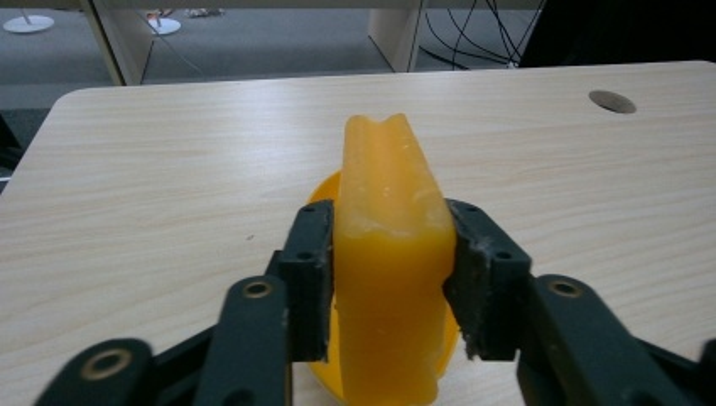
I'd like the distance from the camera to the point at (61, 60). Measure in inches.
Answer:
It's 57.3 in away.
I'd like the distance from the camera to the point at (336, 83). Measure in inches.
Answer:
It's 15.0 in away.
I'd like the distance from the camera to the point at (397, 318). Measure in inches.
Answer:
It's 3.4 in away.
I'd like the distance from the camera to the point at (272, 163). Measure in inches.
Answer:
It's 11.2 in away.
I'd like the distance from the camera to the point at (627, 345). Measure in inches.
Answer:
It's 2.2 in away.
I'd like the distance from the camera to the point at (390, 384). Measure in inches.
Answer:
It's 3.8 in away.
